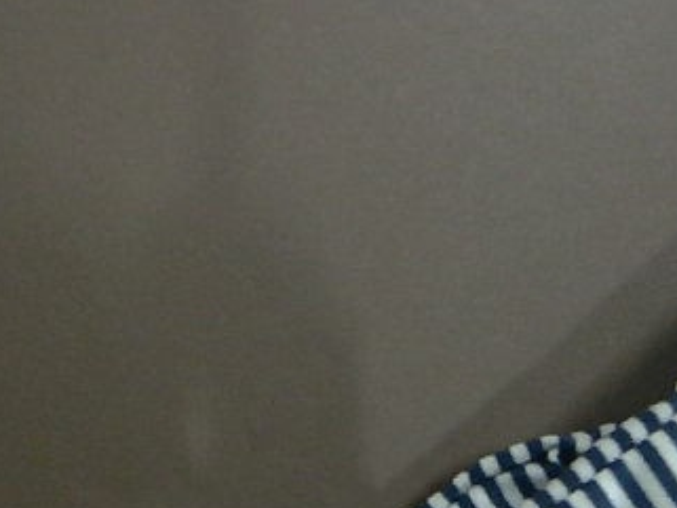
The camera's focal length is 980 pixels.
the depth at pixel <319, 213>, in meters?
0.191 m

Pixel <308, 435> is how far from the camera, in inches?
7.5 in

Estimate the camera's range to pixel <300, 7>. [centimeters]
18.9 cm

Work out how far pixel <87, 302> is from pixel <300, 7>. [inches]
2.7 in

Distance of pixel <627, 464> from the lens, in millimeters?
196 mm

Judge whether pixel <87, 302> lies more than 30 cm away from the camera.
No

